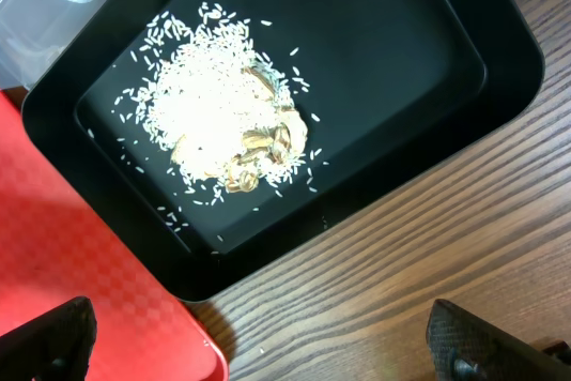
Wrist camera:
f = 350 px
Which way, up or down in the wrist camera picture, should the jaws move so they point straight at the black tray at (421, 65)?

up

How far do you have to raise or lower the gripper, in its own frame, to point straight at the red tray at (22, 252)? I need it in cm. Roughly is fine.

12 centimeters down

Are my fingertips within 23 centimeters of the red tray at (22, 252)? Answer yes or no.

no

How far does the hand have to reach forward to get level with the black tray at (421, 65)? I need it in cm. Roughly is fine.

around 16 centimeters

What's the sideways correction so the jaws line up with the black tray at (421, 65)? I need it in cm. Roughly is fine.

10 centimeters right

